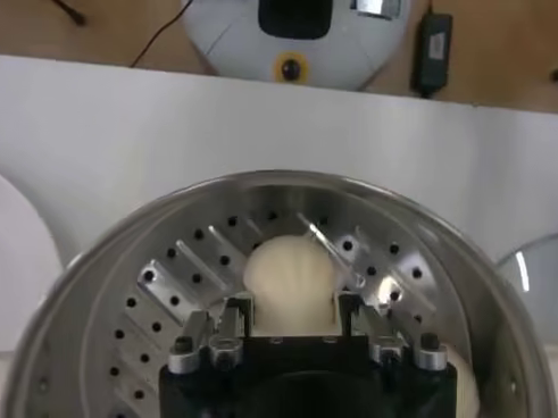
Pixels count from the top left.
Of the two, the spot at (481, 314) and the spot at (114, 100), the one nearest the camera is the spot at (481, 314).
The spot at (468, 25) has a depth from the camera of 114.7cm.
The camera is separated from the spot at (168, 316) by 26.6cm.
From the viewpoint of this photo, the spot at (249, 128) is 40.1cm away.
